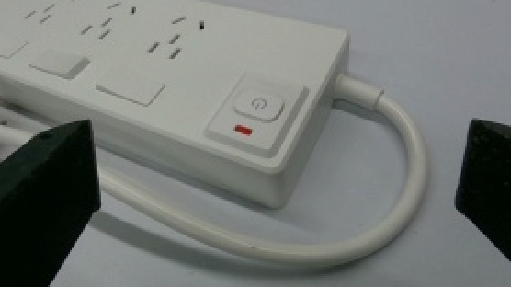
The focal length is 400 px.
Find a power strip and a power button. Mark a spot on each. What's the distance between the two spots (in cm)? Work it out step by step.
Power strip: pixel (199, 78), depth ≈ 17.3 cm
Power button: pixel (258, 103), depth ≈ 15.5 cm
Offset across the image ≈ 2.7 cm
Depth offset = 17.3 - 15.5 = 1.8 cm
Distance = sqrt(offset across the image^2 + depth offset^2) = sqrt(2.7^2 + 1.8^2) = 3.2 cm
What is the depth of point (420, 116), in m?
0.176
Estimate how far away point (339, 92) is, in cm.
18.1
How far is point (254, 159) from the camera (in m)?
0.142
